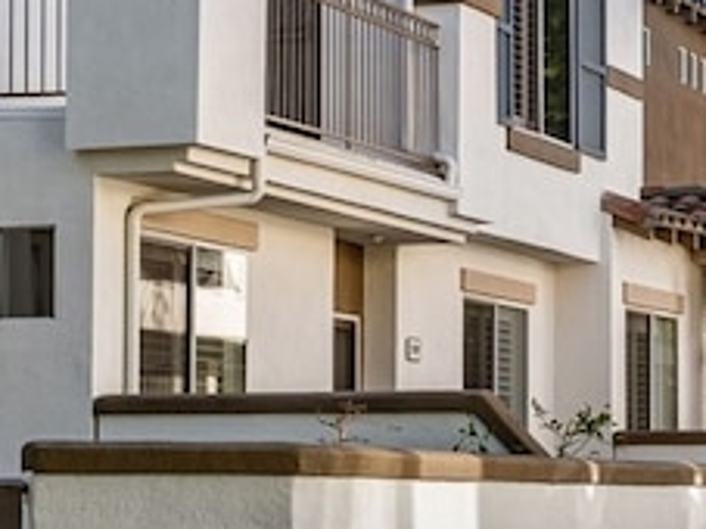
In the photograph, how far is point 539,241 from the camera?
2474 cm

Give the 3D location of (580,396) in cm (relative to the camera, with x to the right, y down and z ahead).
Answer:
(220, 128, 2641)

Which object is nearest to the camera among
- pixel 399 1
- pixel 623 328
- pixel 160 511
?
pixel 160 511

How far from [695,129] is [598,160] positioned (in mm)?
5979

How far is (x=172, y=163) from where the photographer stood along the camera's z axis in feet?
58.7

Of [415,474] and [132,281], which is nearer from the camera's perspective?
[415,474]

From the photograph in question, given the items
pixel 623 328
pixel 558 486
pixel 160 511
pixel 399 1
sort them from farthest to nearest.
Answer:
pixel 623 328, pixel 399 1, pixel 558 486, pixel 160 511

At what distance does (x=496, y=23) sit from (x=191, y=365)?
5016 millimetres

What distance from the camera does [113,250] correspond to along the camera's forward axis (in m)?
18.4

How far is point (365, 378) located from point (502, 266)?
7.92 feet

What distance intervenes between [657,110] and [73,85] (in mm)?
13707

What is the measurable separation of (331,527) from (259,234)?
7.09 meters

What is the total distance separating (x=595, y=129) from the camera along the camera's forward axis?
26221 mm

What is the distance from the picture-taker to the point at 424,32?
73.3ft

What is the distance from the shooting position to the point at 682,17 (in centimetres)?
3112

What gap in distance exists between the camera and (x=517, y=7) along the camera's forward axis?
81.3ft

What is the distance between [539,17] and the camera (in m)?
25.3

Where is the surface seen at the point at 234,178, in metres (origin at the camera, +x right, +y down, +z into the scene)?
(-0.81, -0.58, 18.65)

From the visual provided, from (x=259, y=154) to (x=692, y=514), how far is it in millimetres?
4533

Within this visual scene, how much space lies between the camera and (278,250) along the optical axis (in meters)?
21.4

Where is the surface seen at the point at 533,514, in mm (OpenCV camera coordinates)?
(1135, 1573, 17169)

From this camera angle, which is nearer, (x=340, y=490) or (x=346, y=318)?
(x=340, y=490)

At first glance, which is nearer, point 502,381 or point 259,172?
point 259,172
